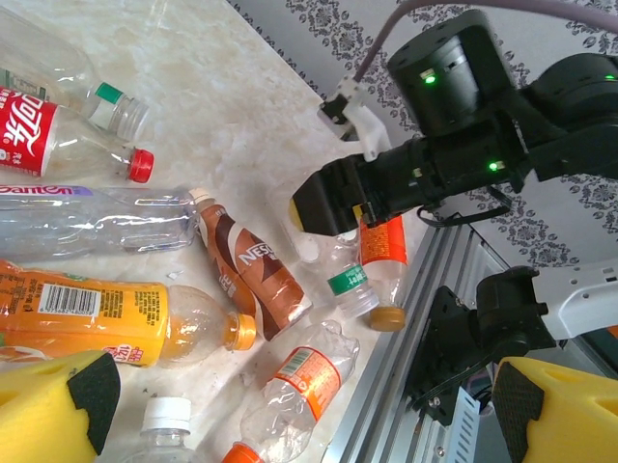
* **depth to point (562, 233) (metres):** 0.666
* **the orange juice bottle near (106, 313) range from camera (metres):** 0.246
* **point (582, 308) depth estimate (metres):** 0.367
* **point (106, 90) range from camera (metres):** 0.350
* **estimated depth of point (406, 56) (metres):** 0.261
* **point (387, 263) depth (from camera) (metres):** 0.456
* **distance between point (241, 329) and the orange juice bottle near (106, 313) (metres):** 0.105
